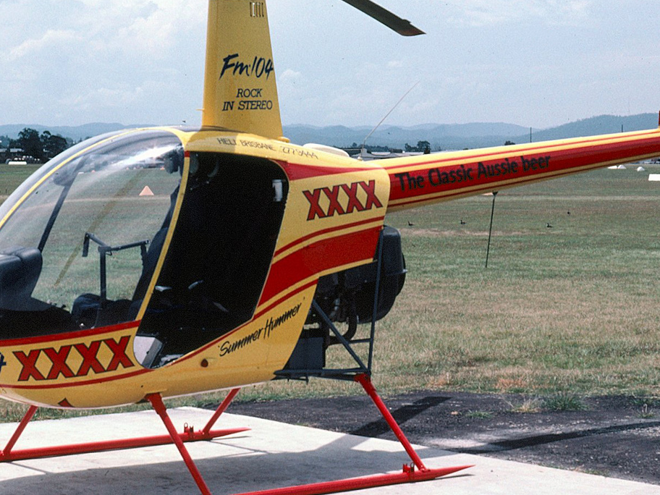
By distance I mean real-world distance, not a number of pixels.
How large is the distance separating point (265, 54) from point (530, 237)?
27395 mm

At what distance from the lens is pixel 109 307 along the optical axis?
7.51 metres

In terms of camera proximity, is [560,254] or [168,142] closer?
[168,142]

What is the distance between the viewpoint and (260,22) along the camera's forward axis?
8.52 meters

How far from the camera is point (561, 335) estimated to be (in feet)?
51.4

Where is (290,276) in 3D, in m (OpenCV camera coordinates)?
(-0.28, 0.21, 8.26)

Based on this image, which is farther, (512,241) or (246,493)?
(512,241)

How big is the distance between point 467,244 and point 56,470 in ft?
81.2

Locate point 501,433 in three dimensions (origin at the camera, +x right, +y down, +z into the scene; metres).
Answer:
(1.47, 1.60, 9.77)

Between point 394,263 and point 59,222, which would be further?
point 394,263

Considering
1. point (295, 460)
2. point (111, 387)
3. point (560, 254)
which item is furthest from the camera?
point (560, 254)

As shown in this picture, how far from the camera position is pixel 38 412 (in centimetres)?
1115

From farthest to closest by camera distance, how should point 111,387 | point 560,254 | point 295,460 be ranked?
point 560,254 → point 295,460 → point 111,387

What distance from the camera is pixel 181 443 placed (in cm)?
748

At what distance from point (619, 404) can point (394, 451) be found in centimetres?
280

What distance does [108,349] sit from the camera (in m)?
7.36

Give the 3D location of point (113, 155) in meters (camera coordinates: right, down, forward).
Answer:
(-1.44, -0.61, 7.69)

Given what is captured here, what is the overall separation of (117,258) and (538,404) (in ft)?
16.3

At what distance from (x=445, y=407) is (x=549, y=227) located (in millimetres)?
29085

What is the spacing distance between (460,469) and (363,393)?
3.46 metres

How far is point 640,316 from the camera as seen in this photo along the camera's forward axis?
17.5 metres

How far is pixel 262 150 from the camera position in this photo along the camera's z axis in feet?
26.6

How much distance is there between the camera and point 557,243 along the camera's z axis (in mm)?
32647
